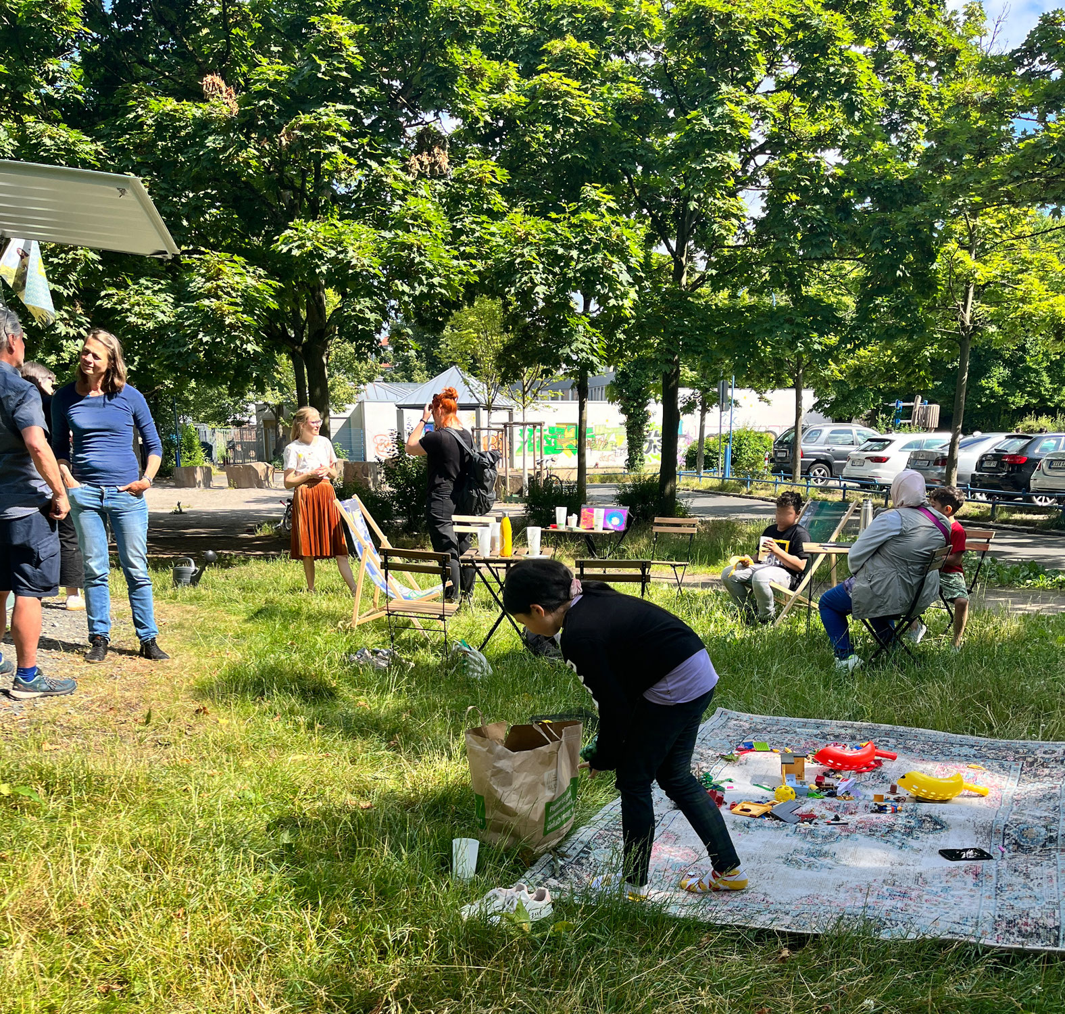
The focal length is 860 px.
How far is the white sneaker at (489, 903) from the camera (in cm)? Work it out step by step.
Opposite edges: (463, 919), (516, 890)
True size across the view ≈ 21.0 cm
Size in the image = √((516 - 463)² + (919 - 890)²) = 60 px
Distance = focal length · true size / size in the image = 860 · 21.0 / 60 = 301.0 cm
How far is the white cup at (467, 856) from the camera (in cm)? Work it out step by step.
Opposite edges: (465, 837), (465, 881)
True size across the view ≈ 16.8 cm
Size in the image = 881 - 837 = 44 px
Distance = focal length · true size / size in the image = 860 · 16.8 / 44 = 328.4 cm
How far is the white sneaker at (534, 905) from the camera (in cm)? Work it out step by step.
Opposite edges: (511, 912), (552, 912)
True size across the view ≈ 14.2 cm
Size in the image = 552 - 511 = 41 px
Distance = focal length · true size / size in the image = 860 · 14.2 / 41 = 297.9 cm
